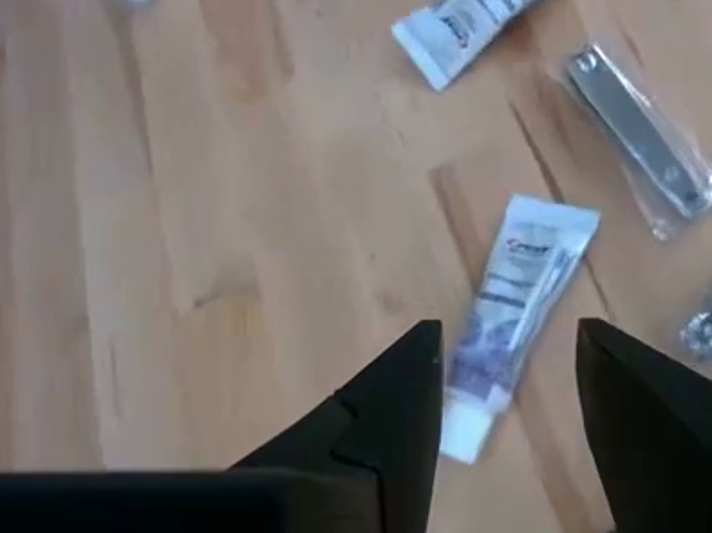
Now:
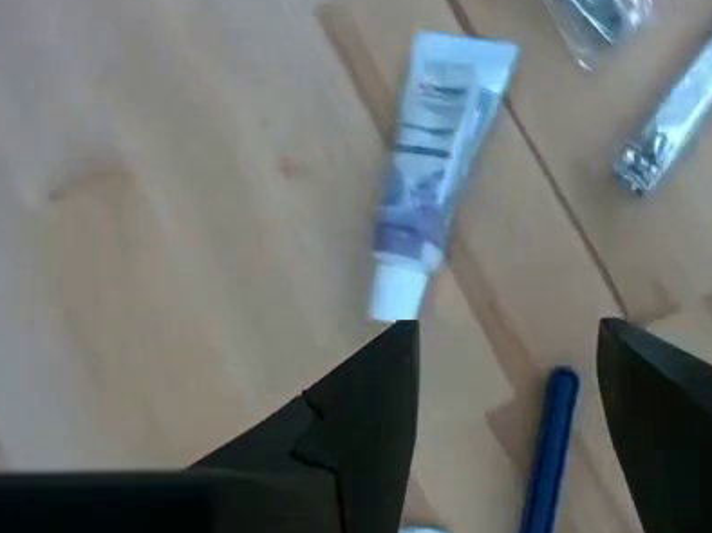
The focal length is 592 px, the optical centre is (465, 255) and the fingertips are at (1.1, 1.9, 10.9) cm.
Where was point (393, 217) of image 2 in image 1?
[467, 357]
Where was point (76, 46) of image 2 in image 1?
[240, 185]
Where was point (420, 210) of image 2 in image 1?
[492, 353]
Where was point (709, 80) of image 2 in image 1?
out of view
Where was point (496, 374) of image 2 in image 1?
[551, 530]
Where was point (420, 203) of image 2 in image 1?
[493, 346]
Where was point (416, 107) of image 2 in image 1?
[502, 260]
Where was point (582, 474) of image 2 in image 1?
out of view
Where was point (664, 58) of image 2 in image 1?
out of view
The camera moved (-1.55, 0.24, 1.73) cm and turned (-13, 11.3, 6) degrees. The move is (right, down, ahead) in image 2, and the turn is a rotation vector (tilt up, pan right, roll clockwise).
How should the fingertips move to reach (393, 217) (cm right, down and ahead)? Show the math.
Same point in image 1: (467, 357)
Lens distortion: small
With the camera's turn undone = (467, 357) rotated by (13, -11.3, -6) degrees = (353, 227)
Parallax in x = 353 - 393 = -40 px
Pixels from centre = 353 - 465 = -112 px
Depth = (focal length · move right - pixels from centre · move ahead) / parallax = (592 · (-1.55) - (-112) · 1.73) / (-40) = (-917.6 - (-193.76)) / (-40) = -723.84 / (-40) = 18.1 cm
Right of the camera = (x - centre x) · depth / focal length = (393 - 465) · 18.1 / 592 = -2.2 cm
Down from the camera = (y - centre y) · depth / focal length = (217 - 255) · 18.1 / 592 = -1.2 cm
From the fingertips = (right, down, depth) - fingertips = (-2.2, -1.2, 18.1) - (1.1, 1.9, 10.9) = (-3.3, -3.1, 7.2) cm
Between the fingers? no
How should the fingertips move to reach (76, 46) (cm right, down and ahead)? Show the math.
Same point in image 1: (240, 185)
Lens distortion: small, but the shift is too small to rely on once the turn is undone
Estimated depth ≈ 22.1 cm
Right of the camera ≈ -14.7 cm
Down from the camera ≈ -7.9 cm
From the fingertips = (right, down, depth) - fingertips = (-14.7, -7.9, 22.1) - (1.1, 1.9, 10.9) = (-15.8, -9.8, 11.2) cm
Between the fingers? no
